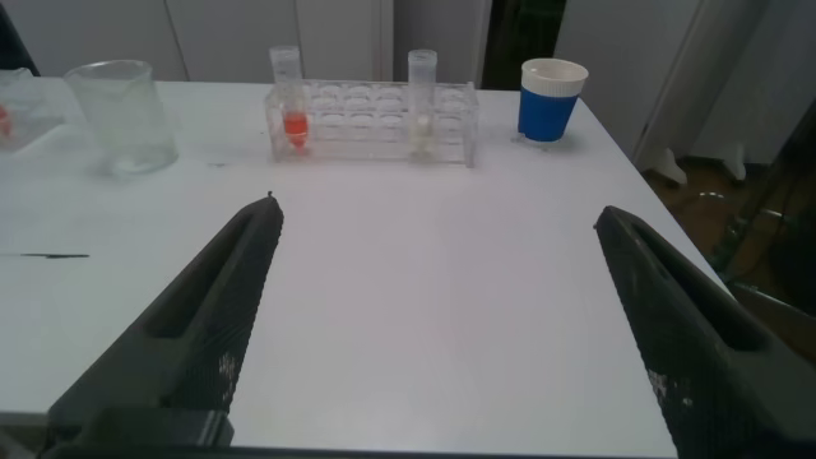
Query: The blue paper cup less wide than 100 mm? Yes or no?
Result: yes
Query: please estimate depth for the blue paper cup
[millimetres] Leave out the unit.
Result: 519
